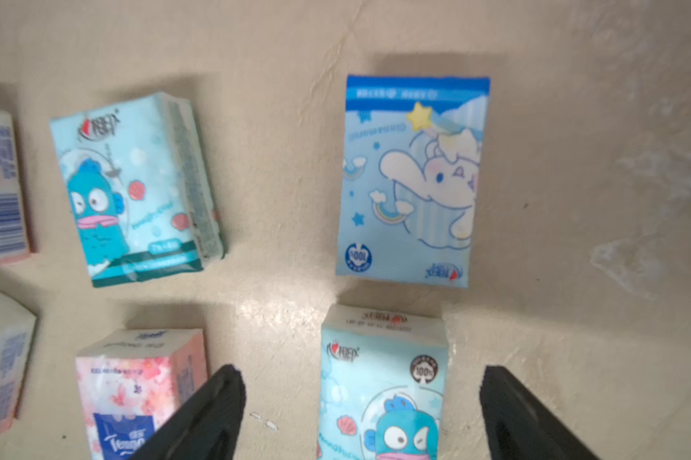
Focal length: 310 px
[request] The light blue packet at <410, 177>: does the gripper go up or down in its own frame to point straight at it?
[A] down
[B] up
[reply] [B]
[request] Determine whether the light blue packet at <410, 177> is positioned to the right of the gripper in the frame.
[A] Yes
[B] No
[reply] [A]
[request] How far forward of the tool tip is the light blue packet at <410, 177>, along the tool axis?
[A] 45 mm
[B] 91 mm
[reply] [A]
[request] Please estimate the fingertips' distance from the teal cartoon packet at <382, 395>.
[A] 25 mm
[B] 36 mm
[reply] [B]
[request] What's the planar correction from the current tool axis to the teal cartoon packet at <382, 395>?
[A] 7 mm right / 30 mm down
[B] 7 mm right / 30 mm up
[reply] [A]
